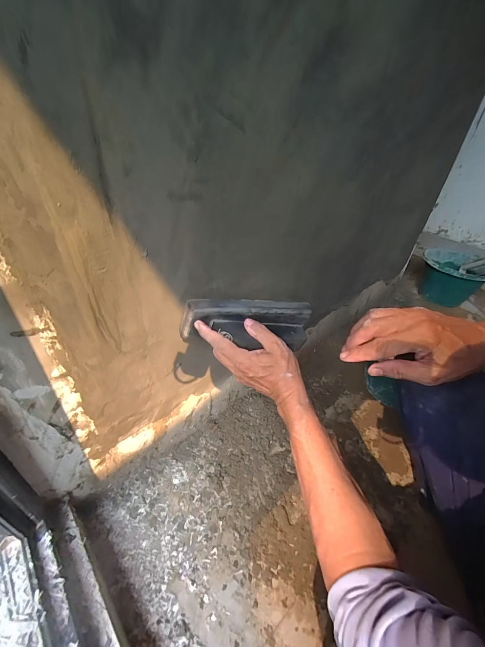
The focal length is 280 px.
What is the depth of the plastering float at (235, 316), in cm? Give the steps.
Opposite edges: (181, 321), (306, 327)
Real size ~ 18.3 cm
Size in pixels = sqrt((306 - 181)**2 + (327 - 321)**2) = 125 px
Distance = focal length * real size / size in pixels = 280 * 18.3 / 125 = 41.0 cm
